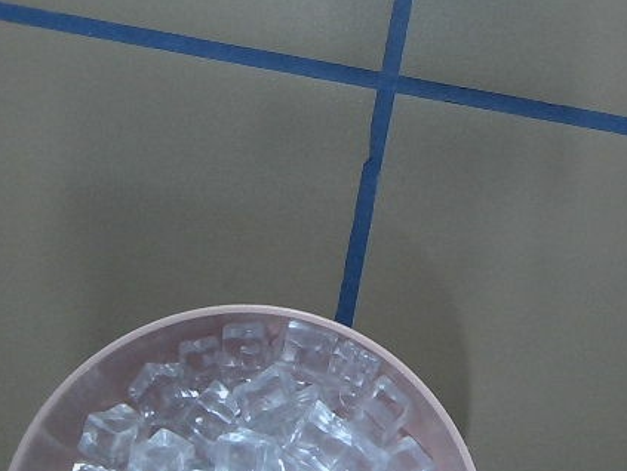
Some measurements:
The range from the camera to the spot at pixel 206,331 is 329 millimeters.
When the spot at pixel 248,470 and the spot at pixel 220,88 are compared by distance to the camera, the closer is the spot at pixel 248,470.
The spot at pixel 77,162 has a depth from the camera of 388 millimeters.
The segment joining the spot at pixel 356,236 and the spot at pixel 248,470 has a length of 134 millimeters.
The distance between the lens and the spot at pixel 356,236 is 383 millimeters.
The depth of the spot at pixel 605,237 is 378 millimeters.
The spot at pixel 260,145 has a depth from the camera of 385 millimeters.
